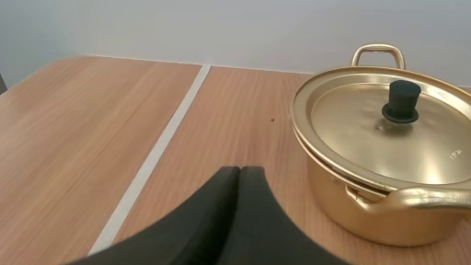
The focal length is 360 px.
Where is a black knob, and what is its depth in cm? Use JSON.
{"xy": [398, 110], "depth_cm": 26.8}
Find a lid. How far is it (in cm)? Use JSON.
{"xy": [393, 129], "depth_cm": 26.2}
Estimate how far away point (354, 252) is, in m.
0.258
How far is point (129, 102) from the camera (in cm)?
41.7
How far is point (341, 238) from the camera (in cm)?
26.8
